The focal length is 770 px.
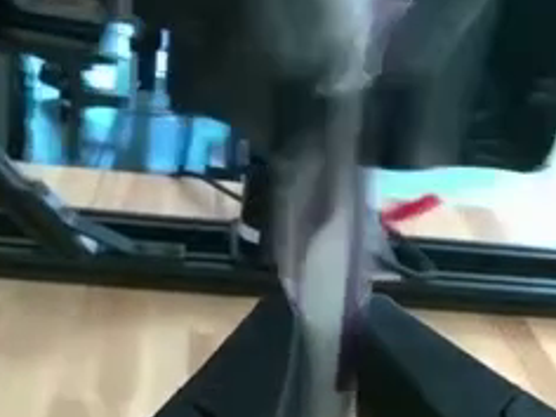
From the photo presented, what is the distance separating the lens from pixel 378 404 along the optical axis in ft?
0.297

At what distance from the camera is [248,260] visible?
0.514 meters

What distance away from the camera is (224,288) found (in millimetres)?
507

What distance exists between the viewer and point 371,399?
9.3cm

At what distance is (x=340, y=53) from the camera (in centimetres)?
8.9

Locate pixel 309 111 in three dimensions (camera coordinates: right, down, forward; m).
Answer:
(0.004, -0.011, 0.090)

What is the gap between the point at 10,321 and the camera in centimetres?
45.1

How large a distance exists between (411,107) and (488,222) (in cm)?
56.9

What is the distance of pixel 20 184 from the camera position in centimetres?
47.1

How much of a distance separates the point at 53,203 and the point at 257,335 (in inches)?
16.51

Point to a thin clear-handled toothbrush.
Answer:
(312, 142)

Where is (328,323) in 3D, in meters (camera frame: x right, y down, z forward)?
(0.006, 0.015, 0.098)

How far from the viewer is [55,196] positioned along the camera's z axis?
19.34 inches

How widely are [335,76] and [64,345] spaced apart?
385 mm

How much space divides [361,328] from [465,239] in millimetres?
521
